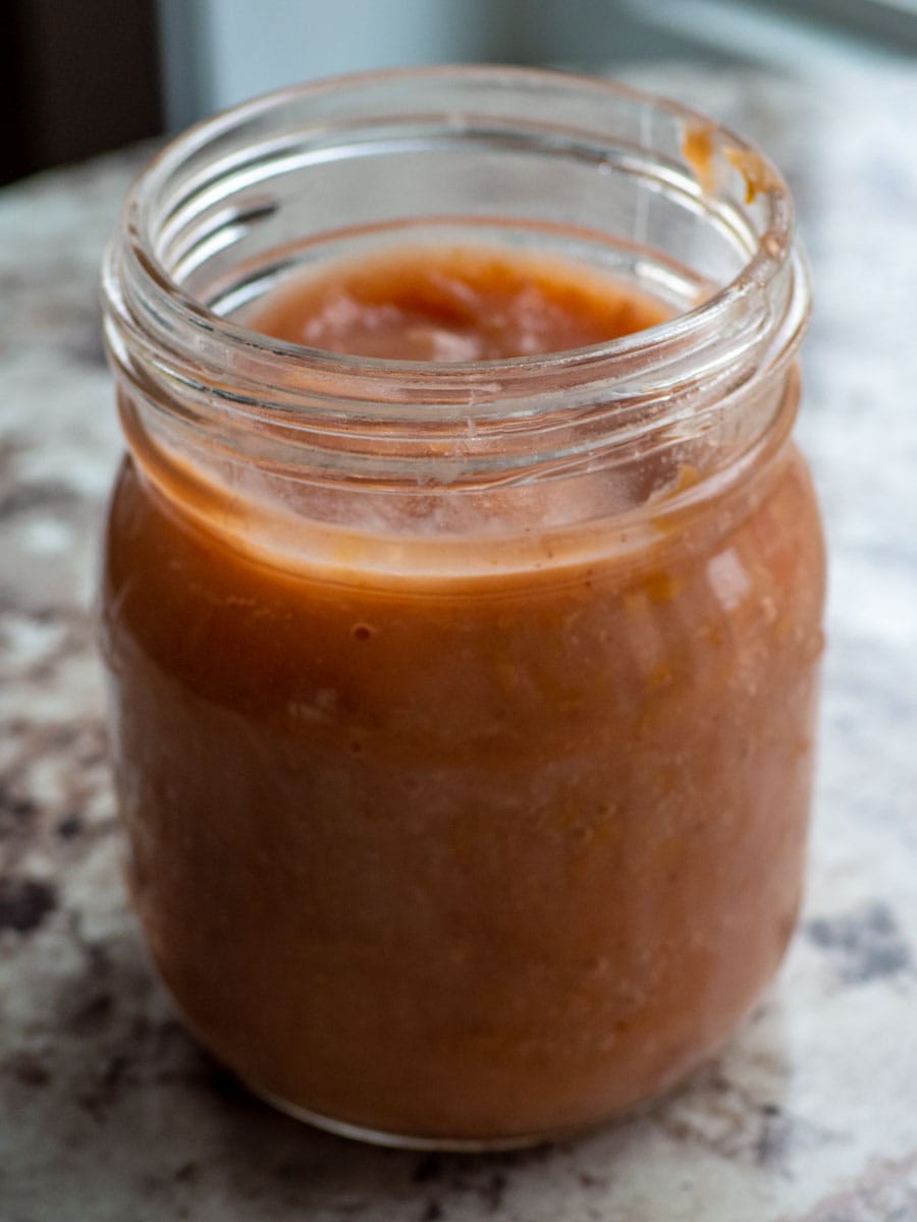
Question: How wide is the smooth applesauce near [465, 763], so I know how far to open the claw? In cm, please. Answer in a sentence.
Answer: The real-world width of the smooth applesauce near [465, 763] is close to 7.1 cm.

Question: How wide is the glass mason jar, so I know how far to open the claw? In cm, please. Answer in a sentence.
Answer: The real-world width of the glass mason jar is close to 7.4 cm.

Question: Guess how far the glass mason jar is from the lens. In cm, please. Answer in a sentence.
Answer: The glass mason jar appears at a camera distance of 24.4 cm.

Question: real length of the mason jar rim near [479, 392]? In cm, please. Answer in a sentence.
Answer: At its longest, the mason jar rim near [479, 392] measures roughly 6.8 cm.

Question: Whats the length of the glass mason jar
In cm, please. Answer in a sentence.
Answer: From one end to the other, the glass mason jar is roughly 11.0 cm.

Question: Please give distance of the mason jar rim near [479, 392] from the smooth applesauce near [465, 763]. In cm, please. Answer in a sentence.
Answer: Measured in 3D, the distance from the mason jar rim near [479, 392] to the smooth applesauce near [465, 763] is 3.7 cm.

